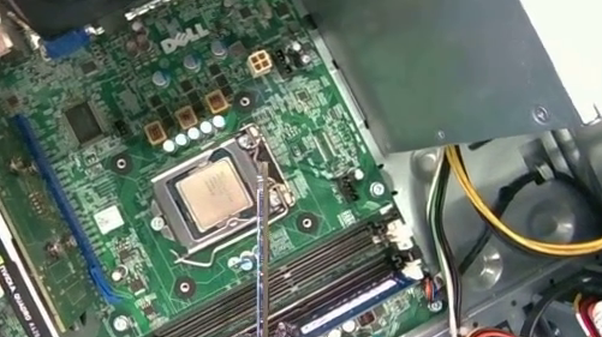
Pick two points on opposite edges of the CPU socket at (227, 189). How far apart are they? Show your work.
Real size ≈ 6.7 cm
Endpoints: (166, 221), (276, 165)
Size in the image = √((276 − 166)² + (221 − 165)²) = 123 px
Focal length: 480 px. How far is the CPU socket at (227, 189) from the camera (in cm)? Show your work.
Distance = focal length × real size ÷ size in the image = 480 × 6.7 ÷ 123 = 26.1 cm
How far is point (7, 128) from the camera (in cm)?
23.0
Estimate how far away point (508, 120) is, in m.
0.154
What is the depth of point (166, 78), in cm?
25.6
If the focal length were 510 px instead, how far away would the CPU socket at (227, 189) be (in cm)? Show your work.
Distance = focal length × real size ÷ size in the image = 510 × 6.7 ÷ 123 = 27.8 cm
